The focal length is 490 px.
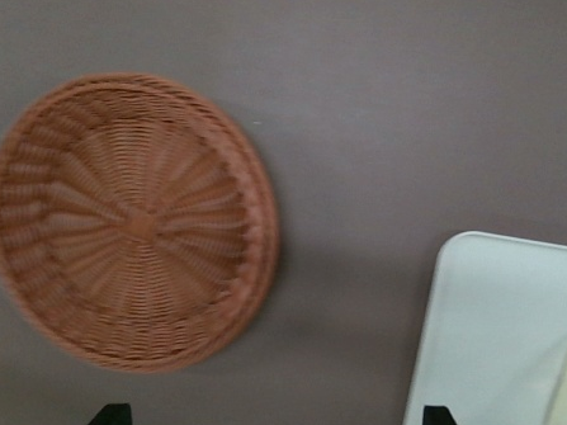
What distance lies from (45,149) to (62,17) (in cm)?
13.8

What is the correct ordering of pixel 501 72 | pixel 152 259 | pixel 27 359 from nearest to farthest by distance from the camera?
pixel 501 72, pixel 152 259, pixel 27 359

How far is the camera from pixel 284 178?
0.518 metres

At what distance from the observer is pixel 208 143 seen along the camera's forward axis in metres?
0.506

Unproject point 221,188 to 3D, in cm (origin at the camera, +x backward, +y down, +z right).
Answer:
(-51.2, -2.4, -6.3)

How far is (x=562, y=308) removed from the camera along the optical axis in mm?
493

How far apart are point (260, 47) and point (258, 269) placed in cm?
22.3

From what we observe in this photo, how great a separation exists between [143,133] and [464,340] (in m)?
0.400

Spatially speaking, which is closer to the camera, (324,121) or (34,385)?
(324,121)

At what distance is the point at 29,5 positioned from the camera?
0.536m

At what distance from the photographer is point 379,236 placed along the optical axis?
51.2cm

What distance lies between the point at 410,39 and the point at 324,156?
142 mm

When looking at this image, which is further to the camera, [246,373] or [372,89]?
[246,373]

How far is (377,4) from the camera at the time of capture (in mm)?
492

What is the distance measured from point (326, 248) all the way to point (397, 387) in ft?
0.577

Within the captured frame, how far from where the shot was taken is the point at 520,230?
0.493 meters

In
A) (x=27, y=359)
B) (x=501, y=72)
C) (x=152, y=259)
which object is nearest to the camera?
(x=501, y=72)

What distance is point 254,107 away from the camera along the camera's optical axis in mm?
515

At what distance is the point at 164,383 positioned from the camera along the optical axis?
559 millimetres

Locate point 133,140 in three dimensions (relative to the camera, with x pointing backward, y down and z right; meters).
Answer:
(-0.519, -0.072, -0.151)

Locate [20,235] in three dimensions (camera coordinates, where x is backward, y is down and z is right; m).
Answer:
(-0.524, 0.025, -0.269)

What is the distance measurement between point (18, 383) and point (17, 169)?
0.850ft
